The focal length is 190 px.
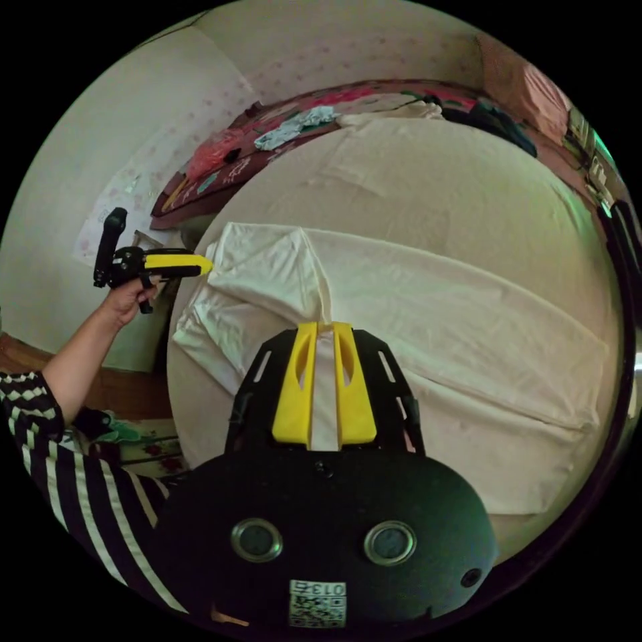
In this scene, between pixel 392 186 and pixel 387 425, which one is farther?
pixel 392 186

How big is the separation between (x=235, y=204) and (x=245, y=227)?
0.437 ft

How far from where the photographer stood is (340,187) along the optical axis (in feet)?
0.89

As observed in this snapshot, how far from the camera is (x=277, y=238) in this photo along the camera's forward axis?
0.29 metres

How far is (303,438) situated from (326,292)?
192 mm

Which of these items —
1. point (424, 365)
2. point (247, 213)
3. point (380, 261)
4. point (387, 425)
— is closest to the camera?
point (387, 425)

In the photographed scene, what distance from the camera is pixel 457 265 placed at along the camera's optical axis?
0.595 feet

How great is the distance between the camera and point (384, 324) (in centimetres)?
19.9

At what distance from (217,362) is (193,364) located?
0.262 ft

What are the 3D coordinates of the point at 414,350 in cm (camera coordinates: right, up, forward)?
(9.5, -2.4, 18.0)

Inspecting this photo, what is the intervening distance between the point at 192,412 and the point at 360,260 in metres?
0.38

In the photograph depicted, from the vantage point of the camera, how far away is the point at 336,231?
0.824ft

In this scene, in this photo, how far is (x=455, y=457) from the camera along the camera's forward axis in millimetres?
133

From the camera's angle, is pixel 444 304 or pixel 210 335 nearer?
pixel 444 304

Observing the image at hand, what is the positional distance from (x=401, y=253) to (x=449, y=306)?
0.09 metres

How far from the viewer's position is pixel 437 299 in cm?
18.3

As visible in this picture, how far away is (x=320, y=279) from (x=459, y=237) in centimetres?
19.3

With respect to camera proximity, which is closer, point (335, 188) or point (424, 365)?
point (424, 365)

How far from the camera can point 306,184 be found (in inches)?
12.01

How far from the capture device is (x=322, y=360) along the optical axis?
0.21 metres

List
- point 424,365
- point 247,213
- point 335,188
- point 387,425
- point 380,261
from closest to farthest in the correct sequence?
point 387,425
point 424,365
point 380,261
point 335,188
point 247,213

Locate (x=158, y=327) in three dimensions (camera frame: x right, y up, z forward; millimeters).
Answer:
(-1612, 0, 1429)

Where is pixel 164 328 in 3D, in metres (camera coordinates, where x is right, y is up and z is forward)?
(-1.586, -0.014, 1.482)
